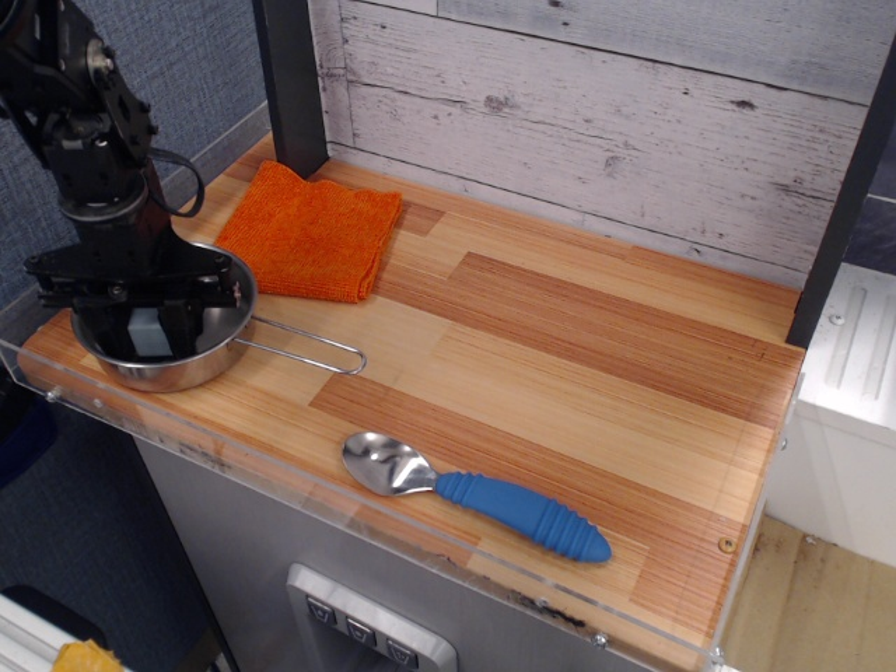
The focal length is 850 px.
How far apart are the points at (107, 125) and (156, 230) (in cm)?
6.9
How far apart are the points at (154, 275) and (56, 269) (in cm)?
5.0
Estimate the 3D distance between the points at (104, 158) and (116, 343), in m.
0.12
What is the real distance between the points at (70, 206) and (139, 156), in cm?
4.0
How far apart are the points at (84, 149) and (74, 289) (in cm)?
9.6
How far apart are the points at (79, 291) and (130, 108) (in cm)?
11.0
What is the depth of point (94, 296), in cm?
43.9
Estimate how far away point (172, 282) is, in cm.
43.7
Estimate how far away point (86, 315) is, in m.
0.44
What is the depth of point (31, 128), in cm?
36.9
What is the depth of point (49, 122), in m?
0.38
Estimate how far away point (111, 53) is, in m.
0.35
